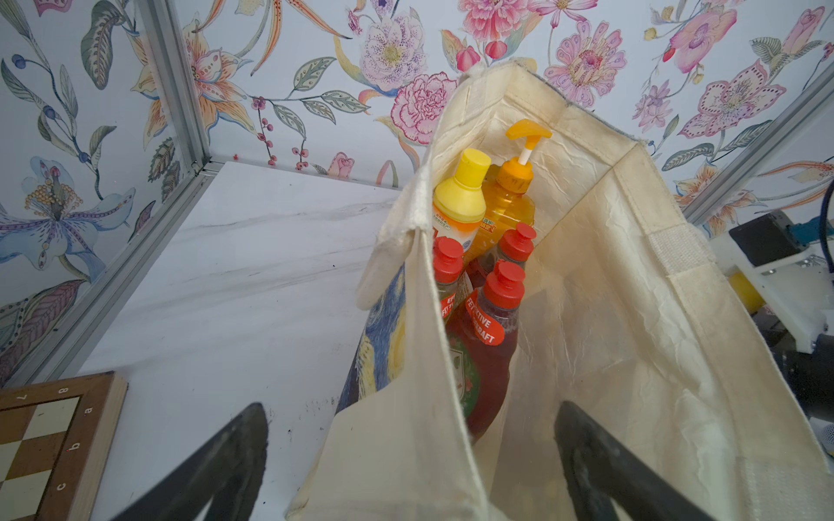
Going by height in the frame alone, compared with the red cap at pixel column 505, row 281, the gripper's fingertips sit lower.
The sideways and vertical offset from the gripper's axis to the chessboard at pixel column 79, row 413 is 27.8 centimeters left and 13.3 centimeters down.
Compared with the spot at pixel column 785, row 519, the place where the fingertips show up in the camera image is higher.
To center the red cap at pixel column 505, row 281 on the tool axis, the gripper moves 6.8 centimeters right and 2.6 centimeters down.
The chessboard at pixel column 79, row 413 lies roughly 32.3 centimeters from the fingertips.
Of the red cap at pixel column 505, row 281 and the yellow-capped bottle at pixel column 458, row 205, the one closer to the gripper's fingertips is the red cap.
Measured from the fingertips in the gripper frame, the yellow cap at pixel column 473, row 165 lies 5.4 centimeters right, 3.7 centimeters up and 20.2 centimeters forward.
